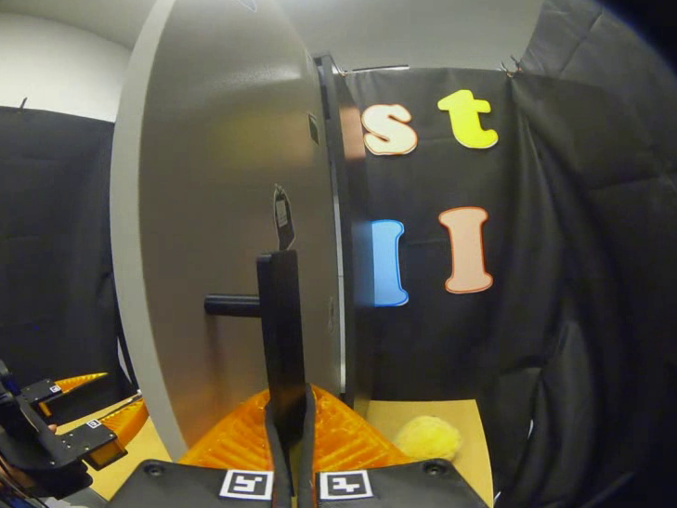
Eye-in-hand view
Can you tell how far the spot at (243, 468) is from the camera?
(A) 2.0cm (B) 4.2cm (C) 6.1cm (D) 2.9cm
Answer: (C)
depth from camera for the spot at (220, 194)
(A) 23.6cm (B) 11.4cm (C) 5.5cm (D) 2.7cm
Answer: (B)
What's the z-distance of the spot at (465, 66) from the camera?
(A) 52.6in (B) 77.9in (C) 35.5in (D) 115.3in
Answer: (C)
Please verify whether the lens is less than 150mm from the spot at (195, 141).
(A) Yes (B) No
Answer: (A)
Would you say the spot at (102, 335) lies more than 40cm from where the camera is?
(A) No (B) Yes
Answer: (B)
